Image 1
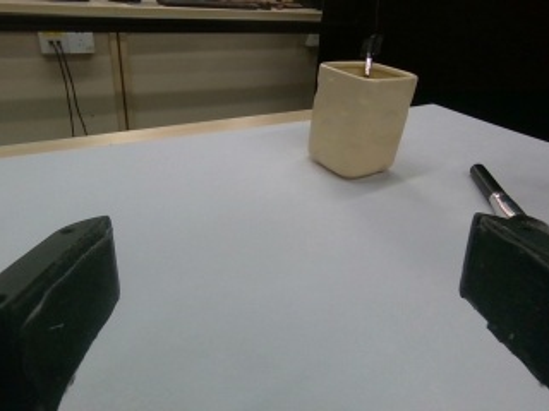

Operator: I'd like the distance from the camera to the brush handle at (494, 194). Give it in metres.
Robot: 0.388 meters
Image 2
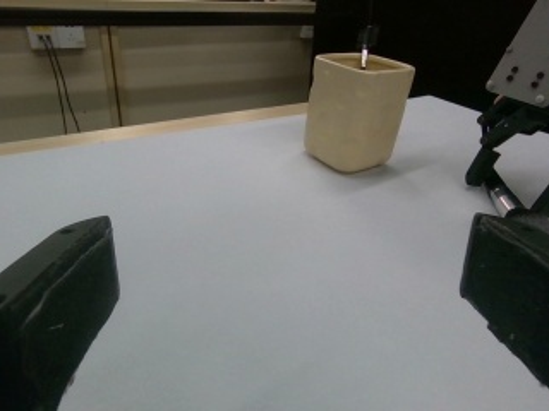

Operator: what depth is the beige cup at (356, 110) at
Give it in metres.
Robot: 0.364 meters
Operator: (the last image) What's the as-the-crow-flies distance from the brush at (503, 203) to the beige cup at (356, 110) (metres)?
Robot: 0.162 meters
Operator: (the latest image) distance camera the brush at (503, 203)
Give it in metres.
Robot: 0.358 meters
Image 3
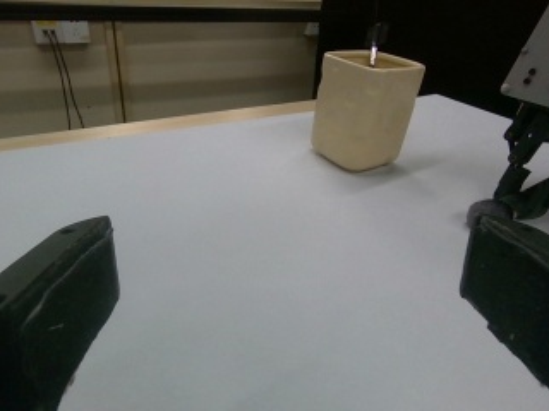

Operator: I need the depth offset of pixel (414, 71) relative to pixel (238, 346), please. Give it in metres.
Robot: 0.157 meters
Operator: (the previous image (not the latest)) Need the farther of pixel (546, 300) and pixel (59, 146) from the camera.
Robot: Pixel (59, 146)
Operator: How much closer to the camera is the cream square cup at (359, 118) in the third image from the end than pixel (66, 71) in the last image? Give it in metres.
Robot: 0.902 meters
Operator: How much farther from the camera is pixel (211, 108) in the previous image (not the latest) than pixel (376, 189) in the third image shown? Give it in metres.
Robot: 1.321 meters
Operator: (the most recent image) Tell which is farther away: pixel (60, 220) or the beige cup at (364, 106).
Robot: The beige cup at (364, 106)
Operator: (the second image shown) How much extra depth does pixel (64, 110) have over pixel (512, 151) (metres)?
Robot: 0.826 meters
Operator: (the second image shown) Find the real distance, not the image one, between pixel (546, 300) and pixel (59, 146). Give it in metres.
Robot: 0.506 meters
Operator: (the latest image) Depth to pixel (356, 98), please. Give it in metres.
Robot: 0.362 meters
